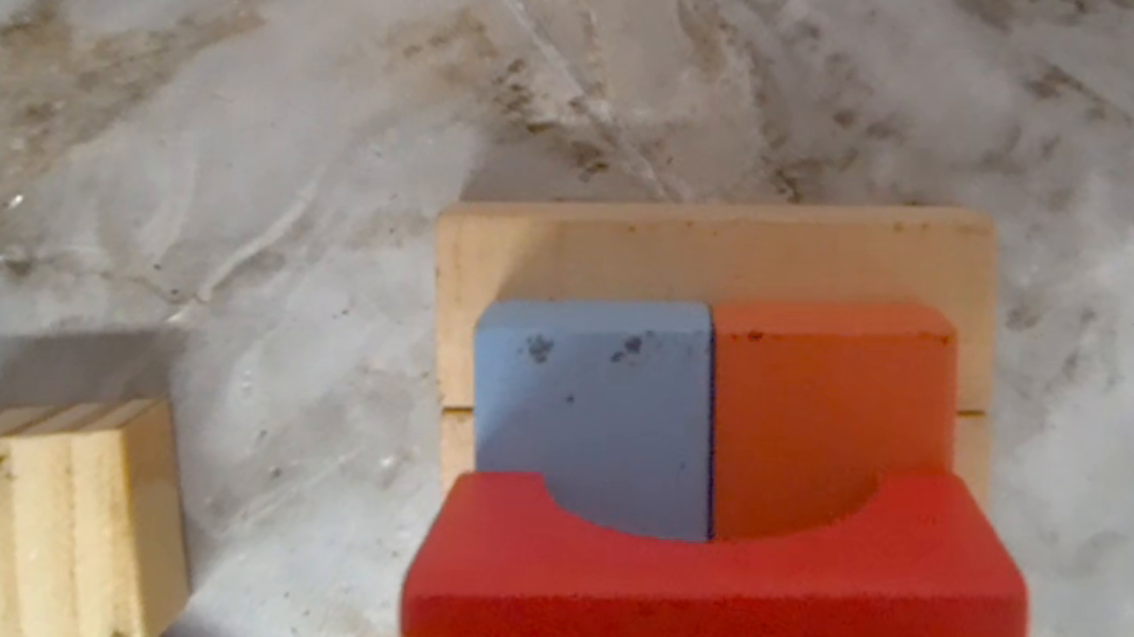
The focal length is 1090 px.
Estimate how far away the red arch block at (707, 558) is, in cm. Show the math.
Real size: about 6.0 cm
Edge pixels: (423, 546), (1020, 572)
Size in pixels = sqrt((1020 - 423)^2 + (572 - 546)^2) = 598 px
Distance from the camera = focal length * real size / size in pixels = 1090 * 6.0 / 598 = 10.9 cm
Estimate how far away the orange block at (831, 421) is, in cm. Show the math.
Real size: about 2.9 cm
Edge pixels: (714, 421), (955, 421)
Size in pixels = 955 - 714 = 241 px
Distance from the camera = focal length * real size / size in pixels = 1090 * 2.9 / 241 = 13.1 cm
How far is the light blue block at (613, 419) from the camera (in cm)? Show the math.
Real size: about 2.8 cm
Edge pixels: (476, 417), (710, 422)
Size in pixels = sqrt((710 - 476)^2 + (422 - 417)^2) = 234 px
Distance from the camera = focal length * real size / size in pixels = 1090 * 2.8 / 234 = 13.0 cm
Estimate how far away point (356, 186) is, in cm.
15.8
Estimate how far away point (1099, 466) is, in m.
0.164
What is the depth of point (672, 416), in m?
0.132
